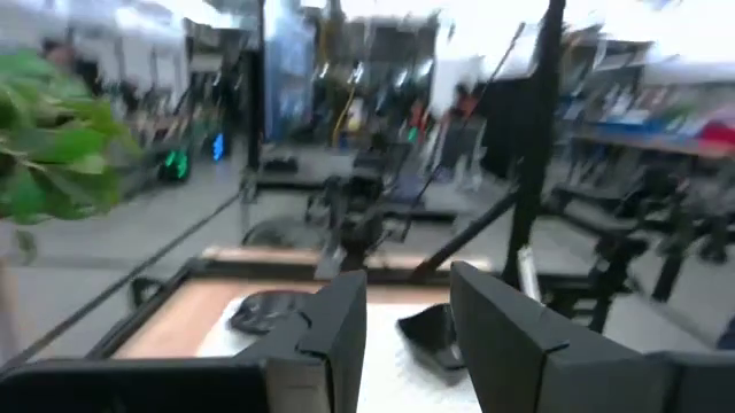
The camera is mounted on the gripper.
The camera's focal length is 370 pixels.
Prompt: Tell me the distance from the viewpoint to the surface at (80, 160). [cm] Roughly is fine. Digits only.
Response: 34

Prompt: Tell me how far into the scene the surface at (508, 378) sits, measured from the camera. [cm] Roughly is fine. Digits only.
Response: 7

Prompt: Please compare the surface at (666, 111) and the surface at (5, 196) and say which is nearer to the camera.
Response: surface at (5, 196)

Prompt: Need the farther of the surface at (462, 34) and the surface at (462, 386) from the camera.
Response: surface at (462, 34)

